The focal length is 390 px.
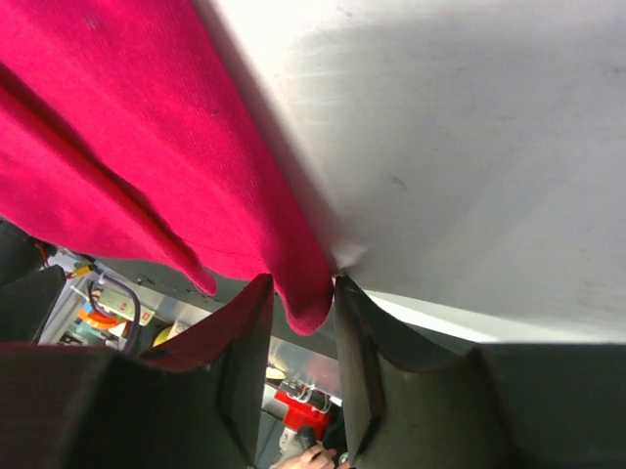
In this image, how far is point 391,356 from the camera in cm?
7.0

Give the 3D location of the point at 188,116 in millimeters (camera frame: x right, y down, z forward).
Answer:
(-28, -26, 87)

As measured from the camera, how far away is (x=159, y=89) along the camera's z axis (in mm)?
84

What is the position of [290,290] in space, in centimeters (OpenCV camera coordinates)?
(-0.7, 2.1, 13.9)

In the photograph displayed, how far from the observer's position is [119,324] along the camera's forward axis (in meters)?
0.94

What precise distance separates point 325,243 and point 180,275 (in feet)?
0.64

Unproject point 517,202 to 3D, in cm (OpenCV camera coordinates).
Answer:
(3.9, -0.6, 7.2)

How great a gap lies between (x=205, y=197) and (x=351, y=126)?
69mm

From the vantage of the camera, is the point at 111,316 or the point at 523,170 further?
the point at 111,316

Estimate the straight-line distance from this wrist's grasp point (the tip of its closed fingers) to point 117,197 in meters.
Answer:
0.08

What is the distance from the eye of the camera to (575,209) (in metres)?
0.07

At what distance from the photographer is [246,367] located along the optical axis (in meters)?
0.08

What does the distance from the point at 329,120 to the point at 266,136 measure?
0.063 ft

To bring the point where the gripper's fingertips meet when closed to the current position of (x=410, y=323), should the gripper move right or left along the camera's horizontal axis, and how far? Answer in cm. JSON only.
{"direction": "right", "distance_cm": 4.4}

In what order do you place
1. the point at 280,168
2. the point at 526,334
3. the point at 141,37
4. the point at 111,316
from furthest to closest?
1. the point at 111,316
2. the point at 526,334
3. the point at 280,168
4. the point at 141,37

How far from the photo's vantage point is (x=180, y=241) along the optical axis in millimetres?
171

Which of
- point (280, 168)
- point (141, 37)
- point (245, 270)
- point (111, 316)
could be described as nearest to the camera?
point (141, 37)

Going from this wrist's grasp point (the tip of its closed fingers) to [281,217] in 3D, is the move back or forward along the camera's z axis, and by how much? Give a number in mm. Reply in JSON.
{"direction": "back", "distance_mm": 42}

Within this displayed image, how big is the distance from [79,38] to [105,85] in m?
0.01

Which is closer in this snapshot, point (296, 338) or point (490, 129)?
point (490, 129)

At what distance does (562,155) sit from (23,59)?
12.4cm

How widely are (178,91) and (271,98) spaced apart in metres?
0.02

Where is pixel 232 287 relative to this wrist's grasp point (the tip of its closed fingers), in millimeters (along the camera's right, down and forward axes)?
(-48, 17, 100)

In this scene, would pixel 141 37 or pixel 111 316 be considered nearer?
pixel 141 37

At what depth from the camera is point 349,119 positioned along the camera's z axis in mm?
72

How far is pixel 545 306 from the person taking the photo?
0.10 m

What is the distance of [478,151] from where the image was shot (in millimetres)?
66
